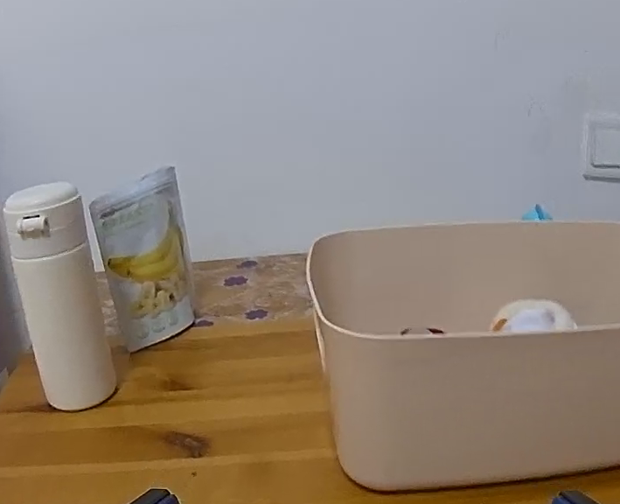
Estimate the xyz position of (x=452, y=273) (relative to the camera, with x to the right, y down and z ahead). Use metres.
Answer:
(0.116, 0.017, 0.526)

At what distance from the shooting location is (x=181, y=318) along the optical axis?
0.636m

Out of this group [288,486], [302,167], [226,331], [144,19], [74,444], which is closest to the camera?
[288,486]

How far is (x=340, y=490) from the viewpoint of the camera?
1.300ft

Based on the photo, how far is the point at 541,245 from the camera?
523mm

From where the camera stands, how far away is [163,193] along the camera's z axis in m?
0.632

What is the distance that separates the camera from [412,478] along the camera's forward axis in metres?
0.375

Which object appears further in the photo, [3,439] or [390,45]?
[390,45]

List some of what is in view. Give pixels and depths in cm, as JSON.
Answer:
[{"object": "beige plastic bin", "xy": [531, 383], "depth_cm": 33.7}, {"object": "white bottle", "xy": [59, 296], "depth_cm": 47.6}, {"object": "banana snack pouch", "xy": [146, 256], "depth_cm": 60.6}, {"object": "wooden table", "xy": [194, 471], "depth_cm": 42.4}]

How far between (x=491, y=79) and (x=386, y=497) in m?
0.577

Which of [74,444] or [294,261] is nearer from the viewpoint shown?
[74,444]

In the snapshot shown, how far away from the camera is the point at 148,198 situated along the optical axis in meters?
0.608

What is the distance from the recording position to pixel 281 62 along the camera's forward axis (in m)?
0.768

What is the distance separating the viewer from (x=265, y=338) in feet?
2.018

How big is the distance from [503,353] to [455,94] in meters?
0.534

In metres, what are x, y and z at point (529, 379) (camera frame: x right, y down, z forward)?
(0.119, 0.067, 0.335)

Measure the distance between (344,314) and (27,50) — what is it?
533 millimetres

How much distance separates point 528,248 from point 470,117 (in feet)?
1.073
